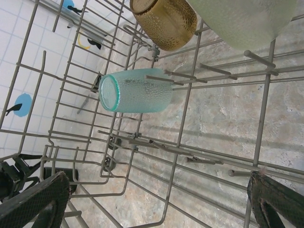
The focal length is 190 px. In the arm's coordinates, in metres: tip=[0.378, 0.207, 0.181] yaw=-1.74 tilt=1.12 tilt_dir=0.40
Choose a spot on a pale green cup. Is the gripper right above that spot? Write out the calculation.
Pale green cup: pixel (242, 19)
Going straight down, the gripper lands at: (275, 188)
Error right in the picture ≈ 0.038 m, ignoring height (the point only appears left of the landing spot because of the viewpoint)
Error up in the picture ≈ 0.142 m
Picture right, in the arm's axes = (cos(yaw), sin(yaw)) = (cos(-1.74), sin(-1.74)) = (-0.168, -0.986)
Picture up, in the arm's axes = (-sin(yaw), cos(yaw)) = (0.986, -0.168)
Move = error right × picture right + error up × picture up = 0.038 × (-0.168, -0.986) + 0.142 × (0.986, -0.168) = (0.134, -0.061) m
Goal = tip + move = (0.378, 0.207) + (0.134, -0.061) = (0.512, 0.146) m
Length of the move = √(0.134² + (-0.061)²) = 0.147 m
Lined up (within 0.02 m)? 0.147 ≥ 0.02, so no
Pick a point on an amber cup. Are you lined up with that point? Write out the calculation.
Amber cup: pixel (166, 21)
Going straight down, the gripper lands at: (275, 188)
Error right in the picture ≈ -0.043 m
Error up in the picture ≈ 0.198 m
Picture right, in the arm's axes = (cos(yaw), sin(yaw)) = (cos(-1.74), sin(-1.74)) = (-0.168, -0.986)
Picture up, in the arm's axes = (-sin(yaw), cos(yaw)) = (0.986, -0.168)
Move = error right × picture right + error up × picture up = -0.043 × (-0.168, -0.986) + 0.198 × (0.986, -0.168) = (0.202, 0.009) m
Goal = tip + move = (0.378, 0.207) + (0.202, 0.009) = (0.580, 0.216) m
Length of the move = √(0.202² + 0.009²) = 0.202 m
Lined up (within 0.02 m)? 0.202 ≥ 0.02, so no
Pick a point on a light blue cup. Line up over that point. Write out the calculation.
Light blue cup: pixel (135, 90)
Going straight down, the gripper lands at: (275, 188)
Error right in the picture ≈ -0.116 m
Error up in the picture ≈ 0.131 m
Picture right, in the arm's axes = (cos(yaw), sin(yaw)) = (cos(-1.74), sin(-1.74)) = (-0.168, -0.986)
Picture up, in the arm's axes = (-sin(yaw), cos(yaw)) = (0.986, -0.168)
Move = error right × picture right + error up × picture up = -0.116 × (-0.168, -0.986) + 0.131 × (0.986, -0.168) = (0.149, 0.092) m
Goal = tip + move = (0.378, 0.207) + (0.149, 0.092) = (0.527, 0.299) m
Length of the move = √(0.149² + 0.092²) = 0.175 m
Lined up to begin with (within 0.02 m)? 0.175 ≥ 0.02, so no
